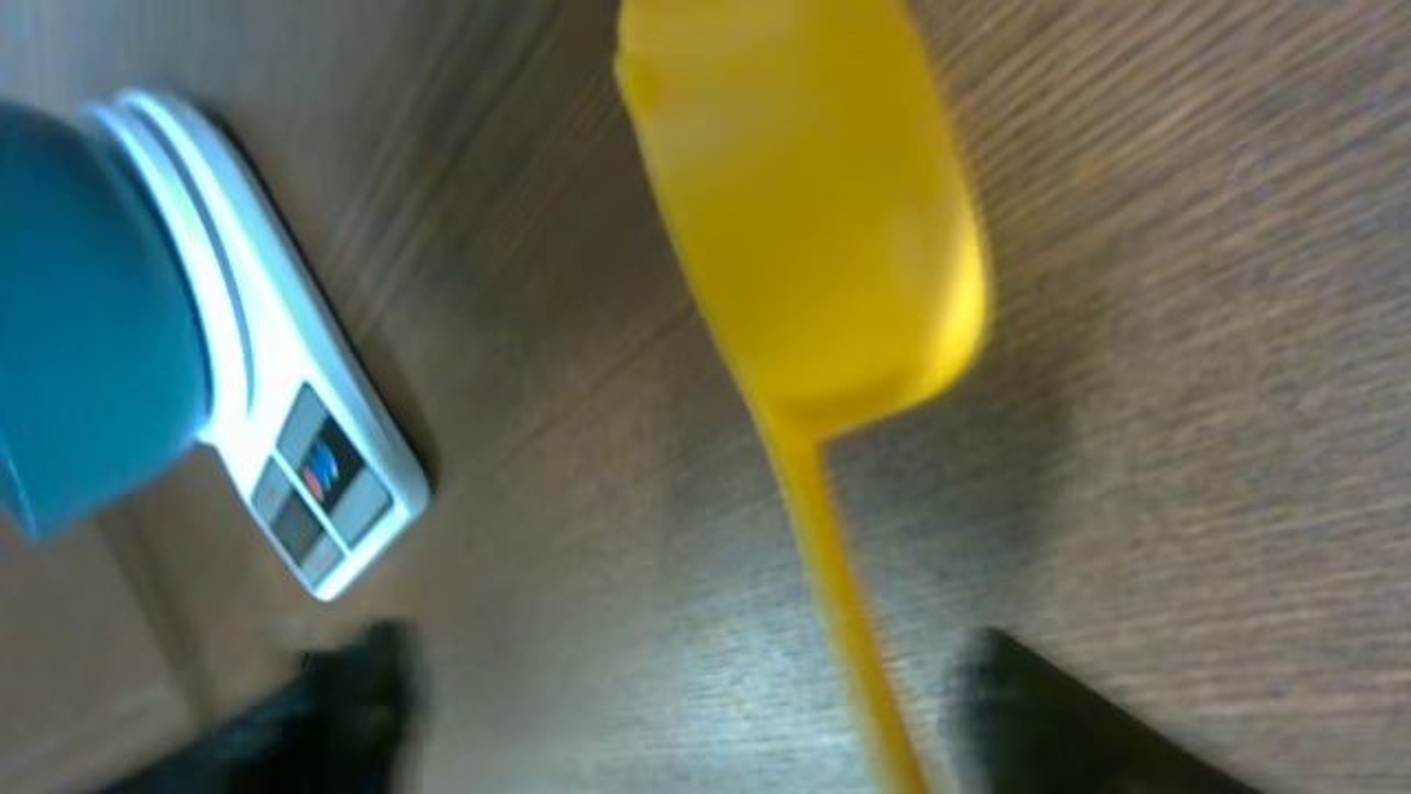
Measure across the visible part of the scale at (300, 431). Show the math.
True size ~ 20.6 cm
Edge pixels: (108, 102), (372, 560)
Size in pixels = sqrt((372 - 108)**2 + (560 - 102)**2) = 529 px
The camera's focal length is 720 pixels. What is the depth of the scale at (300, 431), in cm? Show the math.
Distance = focal length * true size / size in pixels = 720 * 20.6 / 529 = 28.0 cm
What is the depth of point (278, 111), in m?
0.260
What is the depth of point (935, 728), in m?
0.154
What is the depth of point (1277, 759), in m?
0.113
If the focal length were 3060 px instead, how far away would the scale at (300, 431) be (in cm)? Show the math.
Distance = focal length * true size / size in pixels = 3060 * 20.6 / 529 = 119.2 cm
